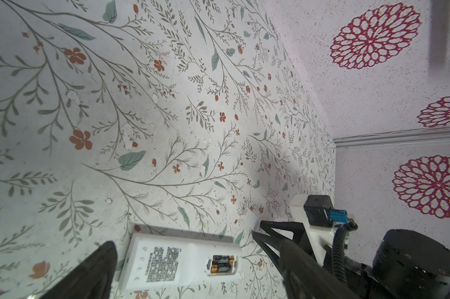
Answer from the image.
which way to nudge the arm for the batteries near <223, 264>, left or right Right.
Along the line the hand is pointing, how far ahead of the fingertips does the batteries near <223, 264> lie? Around 3.5 in.
